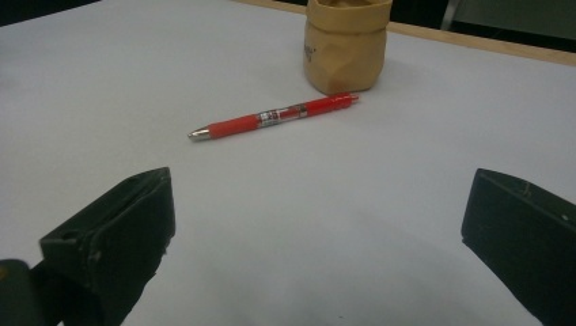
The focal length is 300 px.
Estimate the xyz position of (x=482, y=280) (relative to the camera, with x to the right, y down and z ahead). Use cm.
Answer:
(10.0, 6.0, 15.0)

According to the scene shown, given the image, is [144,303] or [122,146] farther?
[122,146]

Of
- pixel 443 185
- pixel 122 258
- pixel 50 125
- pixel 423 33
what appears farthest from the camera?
pixel 423 33

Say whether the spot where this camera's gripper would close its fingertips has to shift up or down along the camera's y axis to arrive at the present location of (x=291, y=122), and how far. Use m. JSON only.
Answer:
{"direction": "up", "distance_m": 0.040}

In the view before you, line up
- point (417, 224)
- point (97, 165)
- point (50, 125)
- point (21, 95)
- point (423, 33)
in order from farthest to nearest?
point (423, 33) > point (21, 95) > point (50, 125) > point (97, 165) > point (417, 224)

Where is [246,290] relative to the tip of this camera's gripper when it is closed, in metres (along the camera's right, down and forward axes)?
(-0.030, 0.058, 0.037)

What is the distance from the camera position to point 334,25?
0.231 metres

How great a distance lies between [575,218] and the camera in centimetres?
6.3

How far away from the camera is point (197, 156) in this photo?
223 mm

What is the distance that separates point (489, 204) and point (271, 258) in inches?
4.44

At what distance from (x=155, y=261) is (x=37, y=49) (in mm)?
460

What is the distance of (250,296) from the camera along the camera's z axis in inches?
5.79

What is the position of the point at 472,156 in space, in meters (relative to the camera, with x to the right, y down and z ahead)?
(0.135, -0.004, 0.215)

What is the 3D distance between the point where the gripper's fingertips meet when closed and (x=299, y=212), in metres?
0.075

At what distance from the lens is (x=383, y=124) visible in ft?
0.808

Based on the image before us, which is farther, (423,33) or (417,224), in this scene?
(423,33)

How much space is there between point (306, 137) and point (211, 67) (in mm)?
163

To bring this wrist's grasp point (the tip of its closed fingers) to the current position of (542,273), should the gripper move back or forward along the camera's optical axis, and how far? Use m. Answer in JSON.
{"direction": "back", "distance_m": 0.046}

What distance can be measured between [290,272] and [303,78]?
0.688 feet

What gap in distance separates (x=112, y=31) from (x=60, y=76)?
13.5cm

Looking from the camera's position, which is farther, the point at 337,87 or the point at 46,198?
the point at 337,87

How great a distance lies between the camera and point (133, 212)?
0.215ft

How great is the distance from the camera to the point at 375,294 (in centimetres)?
14.7

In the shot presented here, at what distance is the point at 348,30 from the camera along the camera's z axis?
0.758 ft

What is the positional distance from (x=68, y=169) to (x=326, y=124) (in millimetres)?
201

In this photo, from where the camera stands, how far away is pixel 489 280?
150 millimetres

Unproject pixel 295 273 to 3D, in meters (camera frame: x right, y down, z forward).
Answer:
(0.004, 0.059, 0.155)
